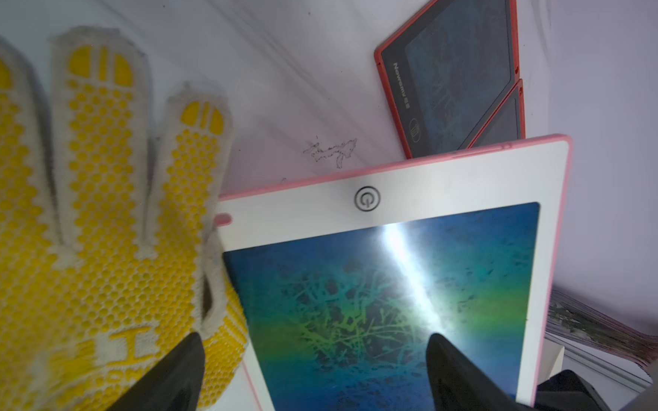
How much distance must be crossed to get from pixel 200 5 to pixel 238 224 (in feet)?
0.325

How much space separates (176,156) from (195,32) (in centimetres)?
5.7

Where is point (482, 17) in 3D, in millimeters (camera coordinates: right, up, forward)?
(153, 177, 255)

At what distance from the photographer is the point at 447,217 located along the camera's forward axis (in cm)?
11.6

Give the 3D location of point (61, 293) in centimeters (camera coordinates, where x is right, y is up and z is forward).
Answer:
(-10.6, -3.3, 9.5)

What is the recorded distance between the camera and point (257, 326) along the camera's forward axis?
13.7 cm

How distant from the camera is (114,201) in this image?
0.341 feet

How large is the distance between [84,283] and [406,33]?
24.4cm

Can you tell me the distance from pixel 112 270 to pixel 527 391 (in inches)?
9.40

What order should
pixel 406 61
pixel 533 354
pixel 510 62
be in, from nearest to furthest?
pixel 533 354 < pixel 406 61 < pixel 510 62

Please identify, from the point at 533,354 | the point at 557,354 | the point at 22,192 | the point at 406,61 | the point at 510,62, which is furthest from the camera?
the point at 557,354

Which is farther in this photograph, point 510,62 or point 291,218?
point 510,62

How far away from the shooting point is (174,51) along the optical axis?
0.373 feet

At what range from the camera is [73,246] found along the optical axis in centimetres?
9.7

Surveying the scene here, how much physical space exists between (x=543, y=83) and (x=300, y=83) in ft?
1.418

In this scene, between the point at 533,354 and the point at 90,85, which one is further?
the point at 533,354

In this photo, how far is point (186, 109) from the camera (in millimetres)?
112

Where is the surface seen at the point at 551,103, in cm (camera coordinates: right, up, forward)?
(38.1, 16.5, 44.3)

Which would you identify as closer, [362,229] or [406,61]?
[362,229]

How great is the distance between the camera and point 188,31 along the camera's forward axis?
11.5 centimetres

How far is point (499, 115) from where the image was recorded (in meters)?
0.320

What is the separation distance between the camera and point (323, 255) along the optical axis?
0.121 m

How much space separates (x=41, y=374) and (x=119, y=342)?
0.024 meters
